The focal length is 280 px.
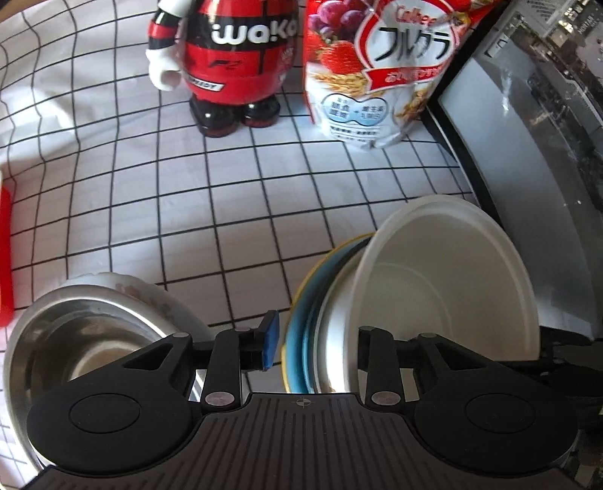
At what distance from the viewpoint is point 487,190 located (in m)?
0.263

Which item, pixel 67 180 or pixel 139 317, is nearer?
pixel 139 317

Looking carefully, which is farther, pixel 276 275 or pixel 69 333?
pixel 276 275

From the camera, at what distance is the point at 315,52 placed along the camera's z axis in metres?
0.173

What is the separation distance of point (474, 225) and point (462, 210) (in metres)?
0.013

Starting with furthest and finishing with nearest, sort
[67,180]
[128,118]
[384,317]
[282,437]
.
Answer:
[128,118]
[67,180]
[384,317]
[282,437]

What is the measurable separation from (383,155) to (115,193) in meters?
0.277

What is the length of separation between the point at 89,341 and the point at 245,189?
180 mm

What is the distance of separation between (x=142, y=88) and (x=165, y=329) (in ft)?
0.782

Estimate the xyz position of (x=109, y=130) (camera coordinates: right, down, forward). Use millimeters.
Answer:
(-198, -122, 225)

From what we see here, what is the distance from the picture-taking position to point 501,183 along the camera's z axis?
24.7 centimetres

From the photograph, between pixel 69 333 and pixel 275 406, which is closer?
pixel 275 406

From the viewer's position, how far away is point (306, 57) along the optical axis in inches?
7.21

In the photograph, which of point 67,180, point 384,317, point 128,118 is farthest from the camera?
point 128,118

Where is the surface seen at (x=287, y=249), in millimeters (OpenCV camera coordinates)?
(-11, 1, 232)

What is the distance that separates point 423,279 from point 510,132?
207 mm

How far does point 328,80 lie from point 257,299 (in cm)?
18.3

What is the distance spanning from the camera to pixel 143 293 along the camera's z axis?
0.483 feet

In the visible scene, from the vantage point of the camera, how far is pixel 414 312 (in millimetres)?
166

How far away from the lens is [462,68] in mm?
246

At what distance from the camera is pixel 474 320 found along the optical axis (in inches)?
6.22

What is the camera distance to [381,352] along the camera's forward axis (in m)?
0.080

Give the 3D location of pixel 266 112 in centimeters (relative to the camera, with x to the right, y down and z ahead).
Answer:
(-3.4, -13.6, 25.8)
